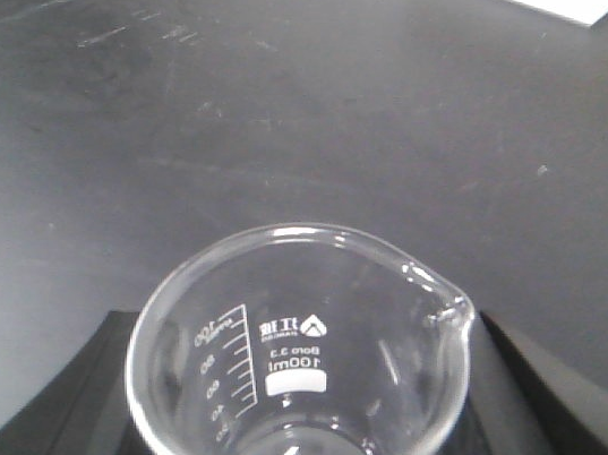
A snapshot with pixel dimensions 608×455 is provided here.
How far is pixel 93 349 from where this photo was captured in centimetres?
9.5

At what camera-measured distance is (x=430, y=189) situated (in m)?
0.255

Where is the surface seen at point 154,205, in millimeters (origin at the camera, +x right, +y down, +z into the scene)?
(-67, -10, 249)

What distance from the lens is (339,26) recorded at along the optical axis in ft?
1.189

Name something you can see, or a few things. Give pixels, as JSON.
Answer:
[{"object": "beaker", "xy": [296, 375]}]

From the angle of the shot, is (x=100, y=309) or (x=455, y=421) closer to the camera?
(x=455, y=421)

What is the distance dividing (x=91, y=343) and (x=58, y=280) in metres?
0.138

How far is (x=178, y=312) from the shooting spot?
0.349 ft

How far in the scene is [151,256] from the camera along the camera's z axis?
229mm

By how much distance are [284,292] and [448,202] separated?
0.146 meters

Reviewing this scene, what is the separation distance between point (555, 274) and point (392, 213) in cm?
6.8

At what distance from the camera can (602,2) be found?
0.320 meters

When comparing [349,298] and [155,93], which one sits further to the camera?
[155,93]

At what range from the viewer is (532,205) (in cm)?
24.8

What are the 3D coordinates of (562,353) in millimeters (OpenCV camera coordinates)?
(90, 44, 198)

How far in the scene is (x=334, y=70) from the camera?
325 millimetres

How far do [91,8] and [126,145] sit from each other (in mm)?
162

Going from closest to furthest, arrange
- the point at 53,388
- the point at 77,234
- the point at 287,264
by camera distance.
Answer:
the point at 53,388, the point at 287,264, the point at 77,234
